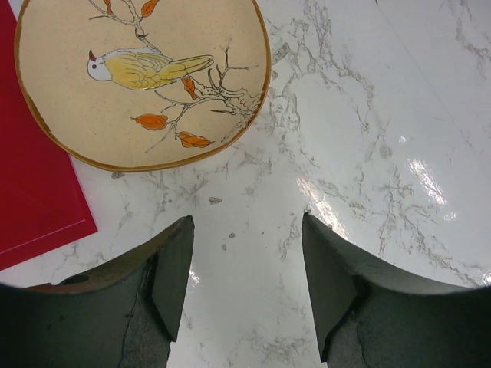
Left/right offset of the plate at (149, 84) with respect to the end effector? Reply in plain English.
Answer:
Close to 83 millimetres to the left.
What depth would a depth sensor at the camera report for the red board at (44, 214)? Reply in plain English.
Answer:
I'd say 241 millimetres.
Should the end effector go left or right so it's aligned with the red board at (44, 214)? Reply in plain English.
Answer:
Left, as far as I can tell.
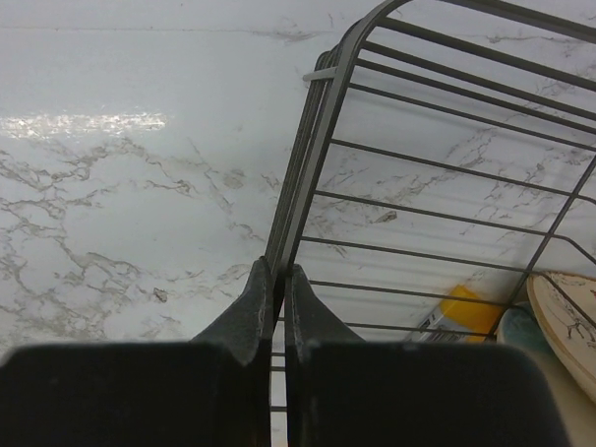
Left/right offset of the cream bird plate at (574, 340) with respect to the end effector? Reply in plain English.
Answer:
Close to 178 millimetres to the right.
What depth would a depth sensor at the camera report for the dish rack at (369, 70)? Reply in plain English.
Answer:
I'd say 217 millimetres.
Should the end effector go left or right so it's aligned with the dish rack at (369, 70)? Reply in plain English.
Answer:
Right, as far as I can tell.
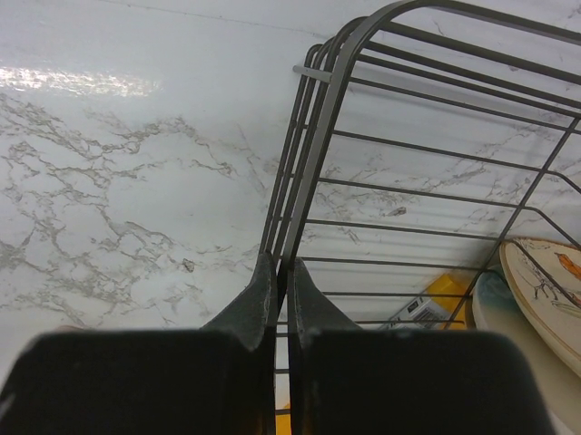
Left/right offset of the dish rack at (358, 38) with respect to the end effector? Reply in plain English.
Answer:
Close to 26 millimetres to the right.
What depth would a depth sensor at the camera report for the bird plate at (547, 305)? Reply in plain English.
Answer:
I'd say 246 millimetres.
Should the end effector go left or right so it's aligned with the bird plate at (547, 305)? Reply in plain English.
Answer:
Right, as far as I can tell.
